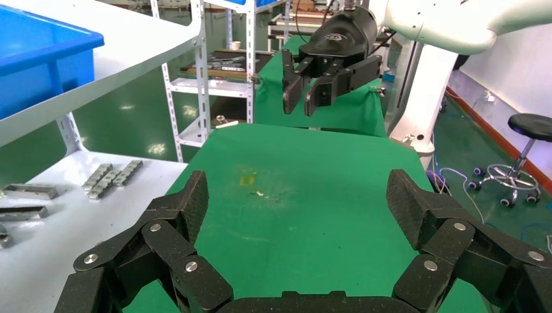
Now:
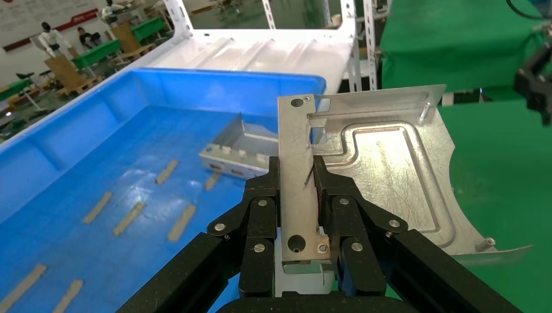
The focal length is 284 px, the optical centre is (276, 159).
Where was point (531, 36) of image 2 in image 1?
[369, 92]
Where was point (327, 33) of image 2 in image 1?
[171, 24]
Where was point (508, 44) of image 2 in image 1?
[354, 95]
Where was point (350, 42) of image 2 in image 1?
[189, 37]
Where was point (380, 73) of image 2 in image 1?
[254, 96]
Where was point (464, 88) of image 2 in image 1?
[326, 125]
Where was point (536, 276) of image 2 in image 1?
[282, 259]
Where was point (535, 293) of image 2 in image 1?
[275, 273]
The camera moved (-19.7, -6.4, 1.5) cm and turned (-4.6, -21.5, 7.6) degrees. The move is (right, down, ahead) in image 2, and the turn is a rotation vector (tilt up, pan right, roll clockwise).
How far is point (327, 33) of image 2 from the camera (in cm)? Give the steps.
In image 1: (171, 24)
Lens distortion: small
Without the rotation = (171, 24) rotated by (4.6, 21.5, -7.6) degrees = (262, 14)
Parallax in x = 262 − 327 = -65 px
Pixels from centre = 262 − 276 = -14 px
Depth = (focal length × move right − pixels from centre × move ahead) / parallax = (284 × (-19.7) − (-14) × 1.5) / (-65) = (-5594.8 − (-21)) / (-65) = -5573.8 / (-65) = 85.8 cm
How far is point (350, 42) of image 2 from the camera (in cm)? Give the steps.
In image 1: (189, 37)
Lens distortion: small
Without the rotation = (189, 37) rotated by (4.6, 21.5, -7.6) degrees = (280, 22)
Parallax in x = 280 − 350 = -70 px
Pixels from centre = 280 − 276 = 4 px
Depth = (focal length × move right − pixels from centre × move ahead) / parallax = (284 × (-19.7) − 4 × 1.5) / (-70) = (-5594.8 − 6) / (-70) = -5600.8 / (-70) = 80.0 cm
